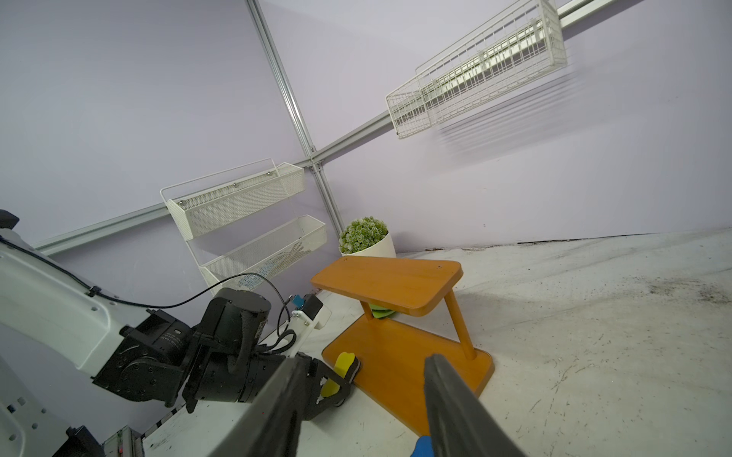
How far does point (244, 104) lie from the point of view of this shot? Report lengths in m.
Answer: 0.823 metres or so.
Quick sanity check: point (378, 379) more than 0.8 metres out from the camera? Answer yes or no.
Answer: no
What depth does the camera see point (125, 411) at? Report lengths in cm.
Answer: Looks like 57.2 centimetres.
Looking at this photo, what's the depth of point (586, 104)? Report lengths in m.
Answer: I'd estimate 0.449 metres.
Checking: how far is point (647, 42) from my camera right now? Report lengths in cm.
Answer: 38.5 centimetres or so.
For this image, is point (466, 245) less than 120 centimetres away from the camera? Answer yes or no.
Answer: yes
